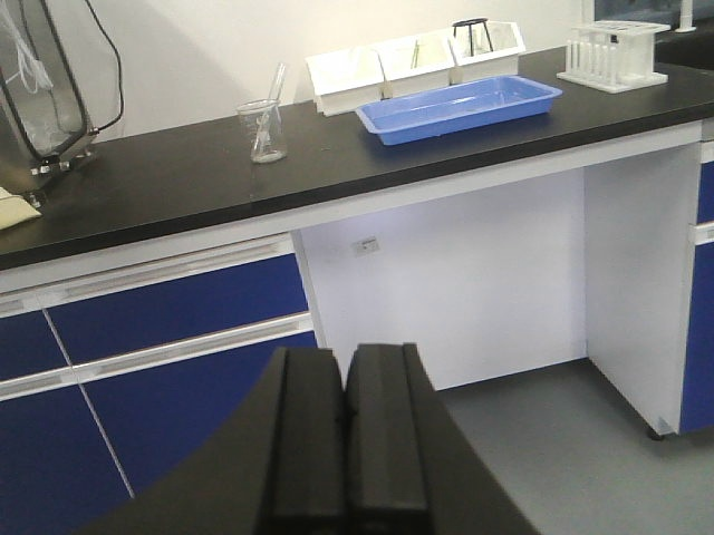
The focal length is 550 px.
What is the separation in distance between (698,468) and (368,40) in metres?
1.225

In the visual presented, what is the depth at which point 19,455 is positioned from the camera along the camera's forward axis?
0.938 metres

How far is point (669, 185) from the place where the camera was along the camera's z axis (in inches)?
37.76

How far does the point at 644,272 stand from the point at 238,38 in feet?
3.557

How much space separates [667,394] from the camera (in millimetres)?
1127

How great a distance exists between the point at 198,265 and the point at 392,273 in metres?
0.552

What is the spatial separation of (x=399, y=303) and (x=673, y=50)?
2.898ft

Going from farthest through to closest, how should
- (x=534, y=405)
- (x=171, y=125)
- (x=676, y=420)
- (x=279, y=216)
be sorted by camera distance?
(x=171, y=125) → (x=534, y=405) → (x=676, y=420) → (x=279, y=216)

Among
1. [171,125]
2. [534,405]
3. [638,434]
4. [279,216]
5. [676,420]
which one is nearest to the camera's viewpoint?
[279,216]

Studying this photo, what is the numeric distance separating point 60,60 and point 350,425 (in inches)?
55.02

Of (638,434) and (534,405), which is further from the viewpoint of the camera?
(534,405)

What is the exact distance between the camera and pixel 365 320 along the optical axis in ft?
4.352

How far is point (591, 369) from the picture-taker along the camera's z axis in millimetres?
1434

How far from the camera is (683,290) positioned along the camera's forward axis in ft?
3.266

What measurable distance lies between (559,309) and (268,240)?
2.828 ft

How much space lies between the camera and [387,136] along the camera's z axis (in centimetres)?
90.7

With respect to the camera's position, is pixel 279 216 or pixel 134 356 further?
pixel 134 356

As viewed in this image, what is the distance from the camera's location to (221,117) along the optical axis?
1461 mm

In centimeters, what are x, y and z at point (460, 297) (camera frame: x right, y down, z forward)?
(27.2, 12.2, 133.4)

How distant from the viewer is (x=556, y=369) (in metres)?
1.456

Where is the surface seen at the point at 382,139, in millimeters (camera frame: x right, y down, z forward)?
(57, -179, 914)

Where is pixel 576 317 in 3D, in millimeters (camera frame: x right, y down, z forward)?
(578, 178, 1402)
